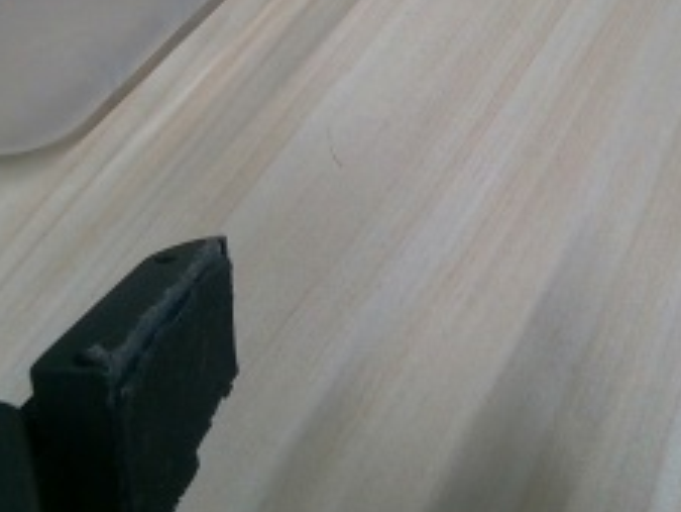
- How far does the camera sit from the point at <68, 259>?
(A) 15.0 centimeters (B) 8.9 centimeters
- (A) 15.0 centimeters
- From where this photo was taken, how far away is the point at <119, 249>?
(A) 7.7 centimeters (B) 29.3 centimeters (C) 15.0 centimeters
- (C) 15.0 centimeters
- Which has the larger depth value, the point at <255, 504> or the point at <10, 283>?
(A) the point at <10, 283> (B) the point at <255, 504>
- (A) the point at <10, 283>
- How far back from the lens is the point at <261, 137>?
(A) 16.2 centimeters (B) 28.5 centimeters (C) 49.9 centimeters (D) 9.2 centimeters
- (A) 16.2 centimeters
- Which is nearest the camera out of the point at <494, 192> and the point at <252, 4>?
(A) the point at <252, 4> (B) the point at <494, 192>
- (B) the point at <494, 192>
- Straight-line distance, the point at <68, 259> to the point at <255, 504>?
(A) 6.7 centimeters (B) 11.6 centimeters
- (A) 6.7 centimeters
